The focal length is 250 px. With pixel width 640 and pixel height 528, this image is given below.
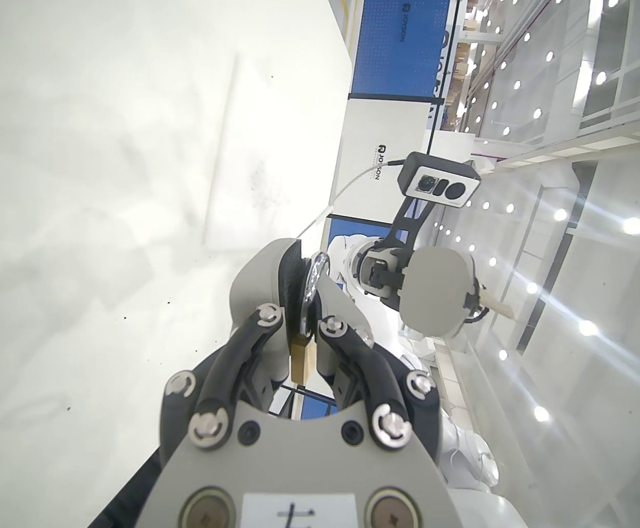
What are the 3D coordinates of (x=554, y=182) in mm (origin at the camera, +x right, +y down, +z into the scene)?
(4132, -1438, 4259)

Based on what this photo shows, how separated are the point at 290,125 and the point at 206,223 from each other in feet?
0.73

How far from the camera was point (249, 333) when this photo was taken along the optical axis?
0.09 meters

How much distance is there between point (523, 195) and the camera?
4.89 metres

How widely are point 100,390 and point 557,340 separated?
5.58m

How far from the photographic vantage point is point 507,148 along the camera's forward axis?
464.7cm

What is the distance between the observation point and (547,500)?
347.8 centimetres

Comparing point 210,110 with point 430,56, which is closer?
point 210,110

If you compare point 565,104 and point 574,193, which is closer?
point 565,104

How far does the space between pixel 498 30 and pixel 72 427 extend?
699.5cm

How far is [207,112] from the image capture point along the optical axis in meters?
0.21

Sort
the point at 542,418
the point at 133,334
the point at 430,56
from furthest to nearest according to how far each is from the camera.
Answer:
the point at 542,418
the point at 430,56
the point at 133,334

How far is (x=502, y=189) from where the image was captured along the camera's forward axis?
5441 millimetres

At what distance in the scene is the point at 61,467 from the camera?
15.5cm

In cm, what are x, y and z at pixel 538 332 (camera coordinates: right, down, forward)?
(384.7, 120.5, 430.7)

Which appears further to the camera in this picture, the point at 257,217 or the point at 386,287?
the point at 257,217

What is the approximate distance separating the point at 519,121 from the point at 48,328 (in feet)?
21.15

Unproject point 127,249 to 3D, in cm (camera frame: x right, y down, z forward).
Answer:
(-14.6, -1.1, 17.5)

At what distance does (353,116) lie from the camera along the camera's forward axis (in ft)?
9.56

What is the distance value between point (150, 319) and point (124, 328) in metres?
0.03

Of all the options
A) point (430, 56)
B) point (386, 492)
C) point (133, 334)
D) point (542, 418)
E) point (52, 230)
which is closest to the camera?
point (386, 492)

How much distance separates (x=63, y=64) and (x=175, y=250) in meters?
0.15

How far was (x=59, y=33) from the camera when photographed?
3.92 inches
